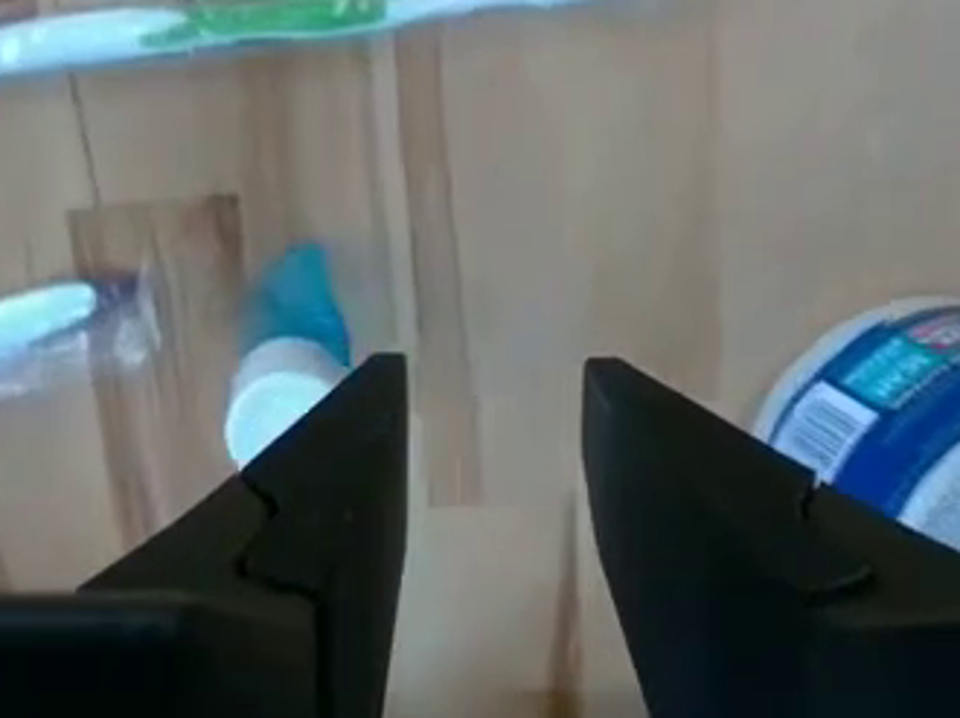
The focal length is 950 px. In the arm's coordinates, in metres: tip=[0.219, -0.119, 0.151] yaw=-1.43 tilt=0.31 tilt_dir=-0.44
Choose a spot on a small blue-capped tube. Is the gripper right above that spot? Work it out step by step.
Small blue-capped tube: at (280, 344)
Spot straight below the gripper: (349, 267)
Error right in the image ~ -0.022 m
Error up in the image ~ -0.007 m
Image right, in the arm's axes = (cos(yaw), sin(yaw)) = (cos(-1.43), sin(-1.43)) = (0.140, -0.990)
Image up, in the arm's axes = (-sin(yaw), cos(yaw)) = (0.990, 0.140)
Move = error right * image right + error up * image up = -0.022 * (0.140, -0.990) + (-0.007) * (0.990, 0.140) = (-0.010, 0.021) m
New position = tip + move = (0.219, -0.119) + (-0.010, 0.021) = (0.209, -0.098) m
Length of the move = sqrt((-0.010)**2 + 0.021**2) = 0.023 m
Lined up (within 0.02 m)? 0.023 >= 0.02, so no
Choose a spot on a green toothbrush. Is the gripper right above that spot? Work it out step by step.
Green toothbrush: at (257, 7)
Spot straight below the gripper: (349, 267)
Error right in the image ~ -0.024 m
Error up in the image ~ 0.070 m
Image right, in the arm's axes = (cos(yaw), sin(yaw)) = (cos(-1.43), sin(-1.43)) = (0.140, -0.990)
Image up, in the arm's axes = (-sin(yaw), cos(yaw)) = (0.990, 0.140)
Move = error right * image right + error up * image up = -0.024 * (0.140, -0.990) + 0.070 * (0.990, 0.140) = (0.066, 0.034) m
New position = tip + move = (0.219, -0.119) + (0.066, 0.034) = (0.285, -0.085) m
Length of the move = sqrt(0.066**2 + 0.034**2) = 0.074 m
Lined up (within 0.02 m)? 0.074 >= 0.02, so no
